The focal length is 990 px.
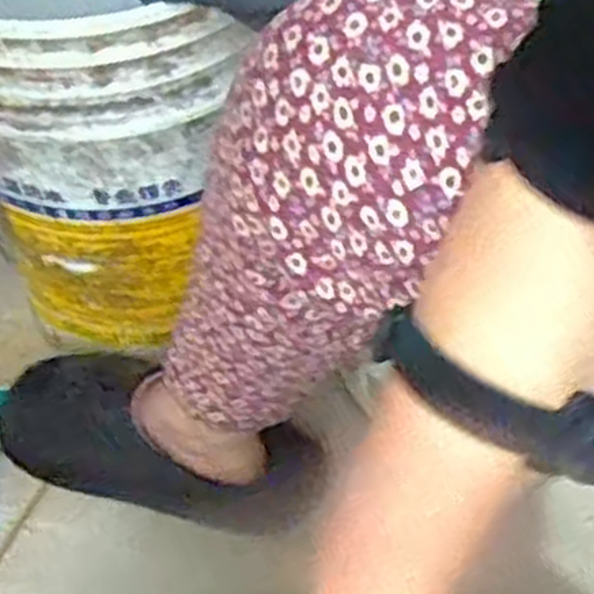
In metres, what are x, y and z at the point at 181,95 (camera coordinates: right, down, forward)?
(-0.074, -0.129, 0.649)

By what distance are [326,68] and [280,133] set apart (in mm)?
33

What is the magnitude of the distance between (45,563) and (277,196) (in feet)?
1.513

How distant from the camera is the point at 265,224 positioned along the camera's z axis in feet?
1.447

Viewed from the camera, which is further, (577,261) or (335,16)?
(335,16)

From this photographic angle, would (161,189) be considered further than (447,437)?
Yes

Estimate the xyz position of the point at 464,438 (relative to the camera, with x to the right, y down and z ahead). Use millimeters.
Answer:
(59, 50, 345)

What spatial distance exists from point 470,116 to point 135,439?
448mm

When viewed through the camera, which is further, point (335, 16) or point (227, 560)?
point (227, 560)

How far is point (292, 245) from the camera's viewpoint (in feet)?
1.422

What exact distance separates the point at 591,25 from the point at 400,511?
18.1 centimetres

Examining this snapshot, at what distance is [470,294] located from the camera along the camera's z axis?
32.5cm

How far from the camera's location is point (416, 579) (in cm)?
36.1

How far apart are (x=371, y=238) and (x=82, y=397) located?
15.97 inches

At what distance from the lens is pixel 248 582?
745 mm

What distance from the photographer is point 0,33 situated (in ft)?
1.978

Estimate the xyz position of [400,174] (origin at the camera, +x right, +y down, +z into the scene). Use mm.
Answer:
(41, -48, 394)

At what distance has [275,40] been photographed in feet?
1.395

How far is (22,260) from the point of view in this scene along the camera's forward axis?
0.802 metres

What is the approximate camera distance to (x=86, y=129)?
0.653 meters

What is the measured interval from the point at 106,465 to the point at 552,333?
20.13 inches

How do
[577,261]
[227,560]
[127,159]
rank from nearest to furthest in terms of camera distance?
[577,261] → [127,159] → [227,560]

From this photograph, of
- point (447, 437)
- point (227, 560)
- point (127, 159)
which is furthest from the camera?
point (227, 560)
